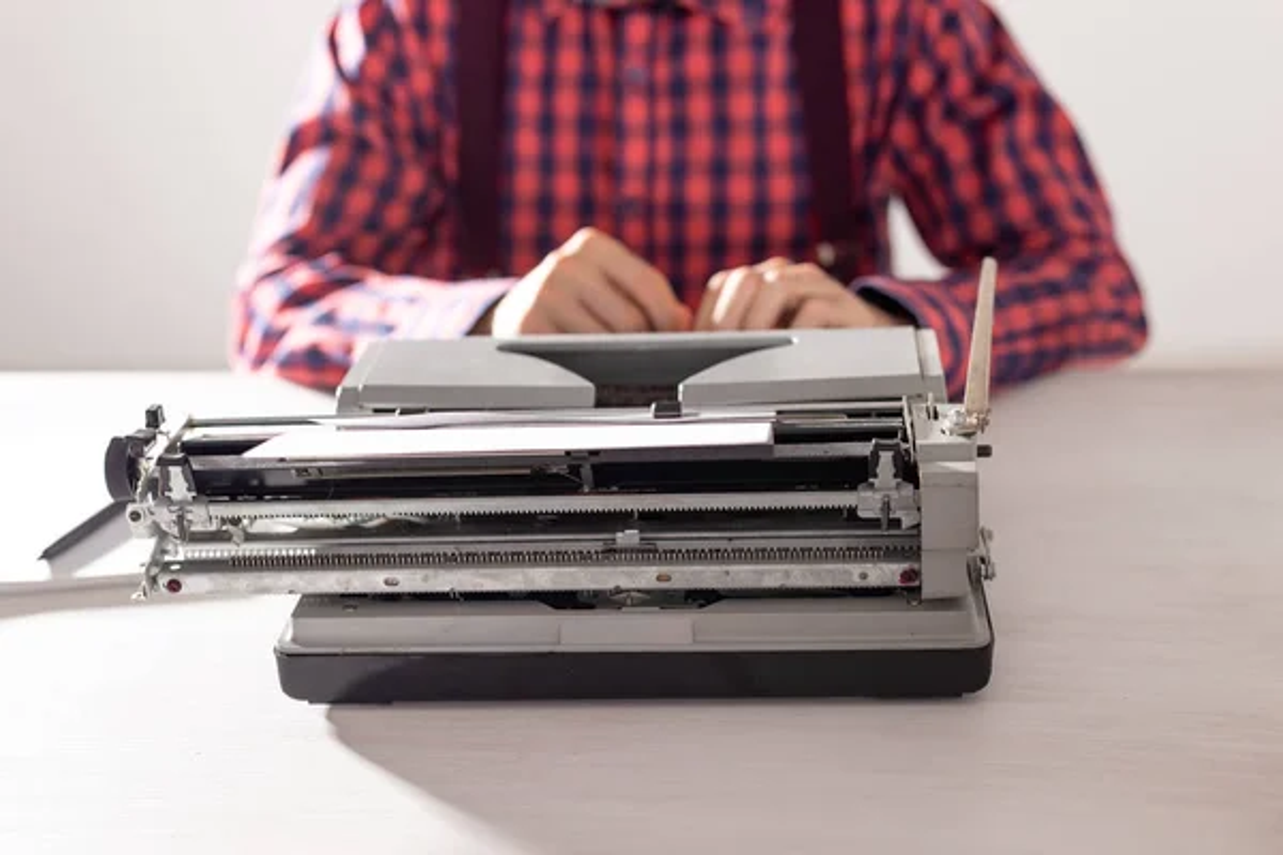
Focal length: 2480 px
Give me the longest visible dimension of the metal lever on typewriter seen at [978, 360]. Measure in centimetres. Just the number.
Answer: 7.1
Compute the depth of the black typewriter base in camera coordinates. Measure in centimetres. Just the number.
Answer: 99.7
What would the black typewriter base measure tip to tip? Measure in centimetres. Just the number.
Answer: 28.4
